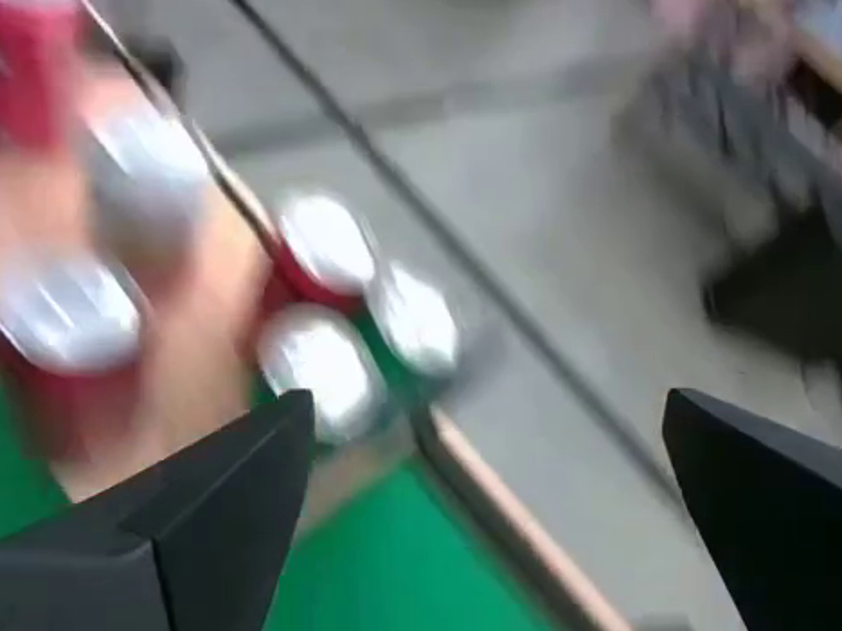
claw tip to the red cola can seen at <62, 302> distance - 21.9 cm
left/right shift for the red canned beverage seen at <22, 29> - left: 25.8 cm
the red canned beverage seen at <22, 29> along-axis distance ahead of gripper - 27.7 cm
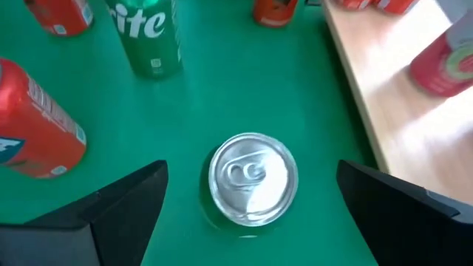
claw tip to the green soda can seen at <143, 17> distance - 19.0 cm
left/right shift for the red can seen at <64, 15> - left: 21.8 cm
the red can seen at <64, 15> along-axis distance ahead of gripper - 22.4 cm
